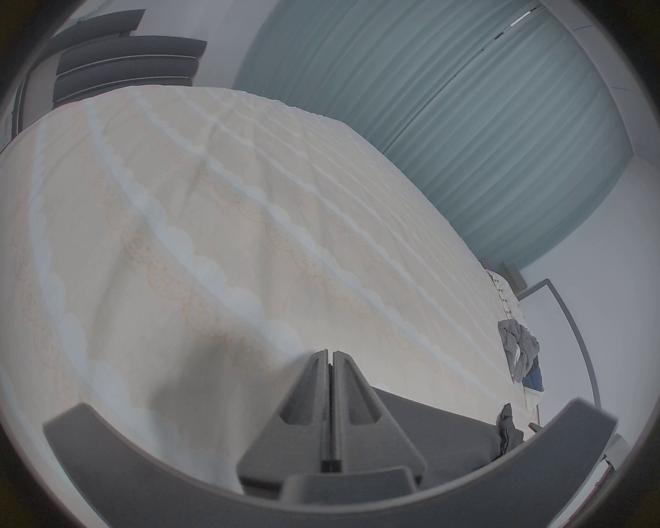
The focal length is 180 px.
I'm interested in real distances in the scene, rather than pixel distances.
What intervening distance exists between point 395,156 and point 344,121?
500mm

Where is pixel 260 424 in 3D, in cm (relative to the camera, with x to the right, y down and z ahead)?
(-3.3, 7.7, 6.5)

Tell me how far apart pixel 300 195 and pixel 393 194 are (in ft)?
1.083

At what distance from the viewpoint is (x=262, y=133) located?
0.751 ft

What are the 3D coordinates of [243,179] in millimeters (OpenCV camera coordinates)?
(-79, -79, 148)

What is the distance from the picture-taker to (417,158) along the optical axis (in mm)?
1159

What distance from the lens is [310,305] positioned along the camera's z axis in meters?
0.121

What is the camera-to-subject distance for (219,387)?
0.065 metres

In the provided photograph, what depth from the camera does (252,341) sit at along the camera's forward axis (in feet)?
0.284

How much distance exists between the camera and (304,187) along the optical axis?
0.653 feet

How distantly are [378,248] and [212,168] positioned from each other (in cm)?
20.1

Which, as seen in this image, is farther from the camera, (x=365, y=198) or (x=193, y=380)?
(x=365, y=198)

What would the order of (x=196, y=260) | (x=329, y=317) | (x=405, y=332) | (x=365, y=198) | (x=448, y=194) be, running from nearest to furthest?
(x=196, y=260), (x=329, y=317), (x=405, y=332), (x=365, y=198), (x=448, y=194)

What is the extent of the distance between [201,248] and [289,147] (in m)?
0.231

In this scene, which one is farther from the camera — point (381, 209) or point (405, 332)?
point (381, 209)

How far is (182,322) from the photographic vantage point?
0.230ft

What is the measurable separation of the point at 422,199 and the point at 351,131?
1.734 feet

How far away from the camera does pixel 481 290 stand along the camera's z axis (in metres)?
0.554

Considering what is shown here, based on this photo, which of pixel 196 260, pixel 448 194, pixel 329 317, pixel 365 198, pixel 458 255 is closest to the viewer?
pixel 196 260

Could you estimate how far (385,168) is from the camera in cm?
64.0

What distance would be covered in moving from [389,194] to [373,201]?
0.469 ft

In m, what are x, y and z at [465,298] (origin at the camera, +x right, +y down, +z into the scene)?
(0.319, 0.080, 0.347)

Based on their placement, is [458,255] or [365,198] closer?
[365,198]
